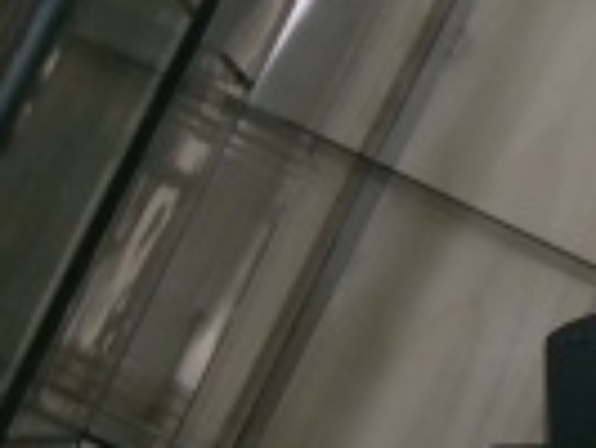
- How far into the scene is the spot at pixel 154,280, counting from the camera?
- 23.3cm
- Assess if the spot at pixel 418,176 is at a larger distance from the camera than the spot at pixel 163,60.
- Yes
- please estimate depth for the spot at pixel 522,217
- 21.6cm
